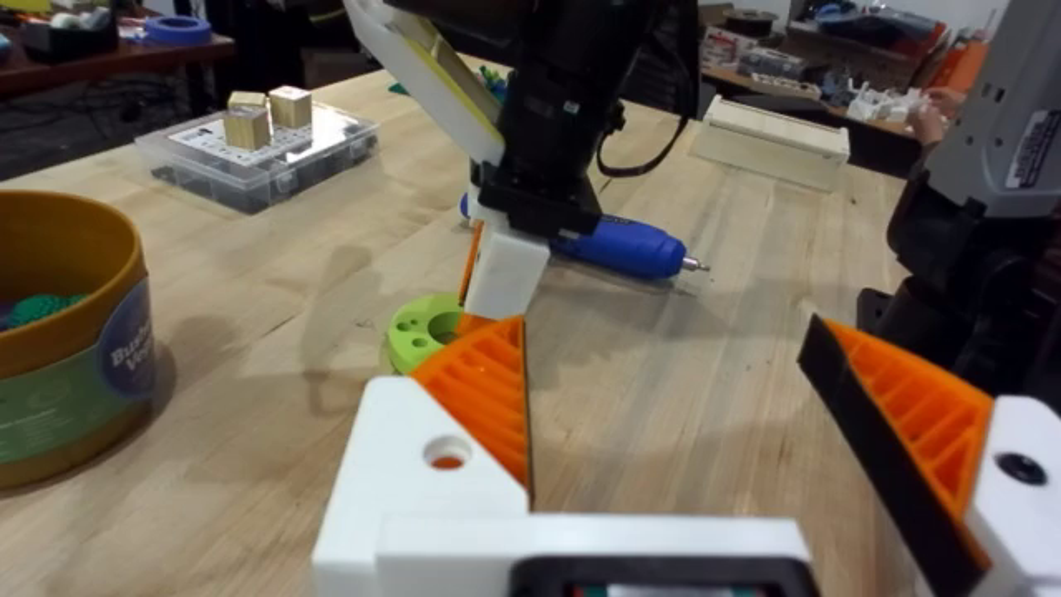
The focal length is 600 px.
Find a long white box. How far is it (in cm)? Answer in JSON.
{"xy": [780, 143], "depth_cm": 80.7}
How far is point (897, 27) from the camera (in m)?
2.119
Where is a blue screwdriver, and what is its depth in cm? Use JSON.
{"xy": [612, 247], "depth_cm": 52.7}
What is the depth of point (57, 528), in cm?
28.0
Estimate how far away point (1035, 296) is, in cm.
34.7
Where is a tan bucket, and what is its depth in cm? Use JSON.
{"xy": [67, 355], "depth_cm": 26.4}
